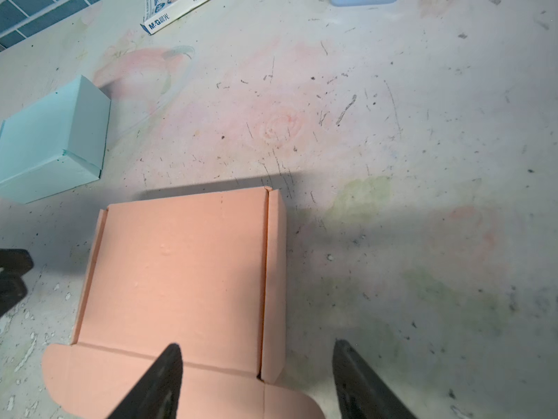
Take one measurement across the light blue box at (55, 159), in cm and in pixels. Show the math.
Physical size ~ 12.2 cm
Edge pixels: (25, 108), (72, 188)
Size in pixels = sqrt((72 - 25)**2 + (188 - 108)**2) = 93 px
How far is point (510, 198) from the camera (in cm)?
14.0
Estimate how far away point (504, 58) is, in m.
0.161
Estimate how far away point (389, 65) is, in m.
0.189
